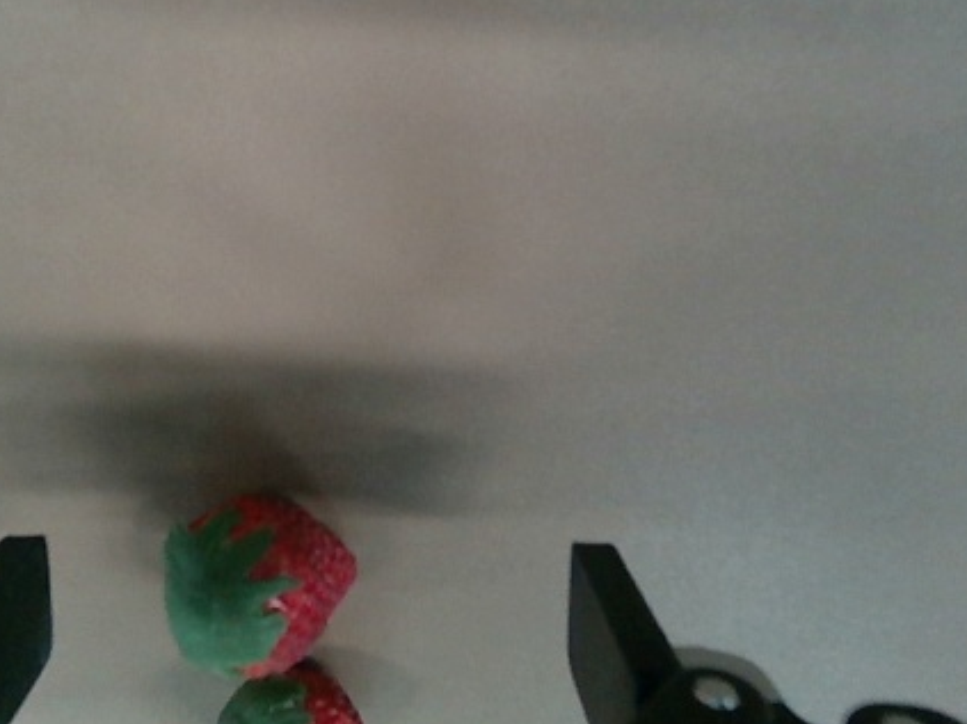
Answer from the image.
(1) please estimate depth for the strawberry located at column 261, row 574
I need it in millimetres. No need to be exact.
Solution: 155 mm
(2) Which way is the strawberry located at column 261, row 574 from the fingertips, left or right, and how far (millimetres)? No need to be exact.
Solution: left 9 mm
